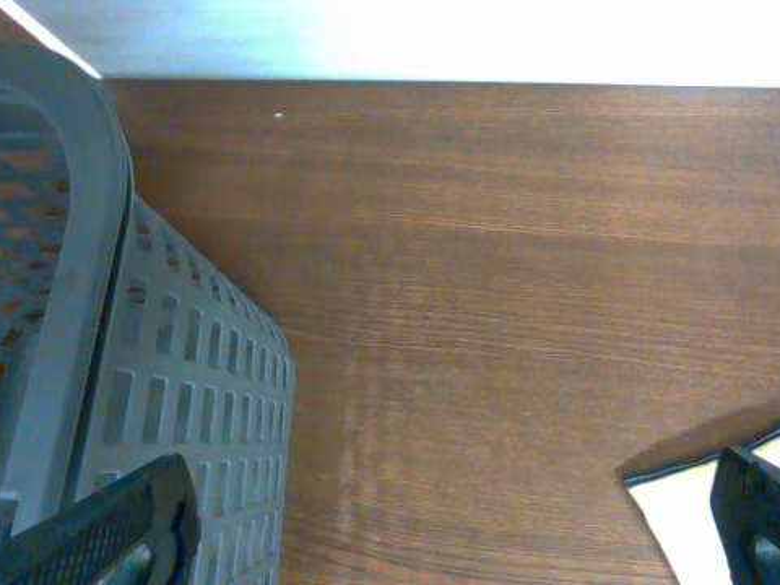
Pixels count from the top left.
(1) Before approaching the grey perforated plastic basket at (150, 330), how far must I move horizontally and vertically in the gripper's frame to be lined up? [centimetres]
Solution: 12.8 left; 3.8 down
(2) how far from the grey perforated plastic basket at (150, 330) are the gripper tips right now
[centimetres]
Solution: 17.8
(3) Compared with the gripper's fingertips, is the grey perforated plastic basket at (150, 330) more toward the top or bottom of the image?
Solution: top
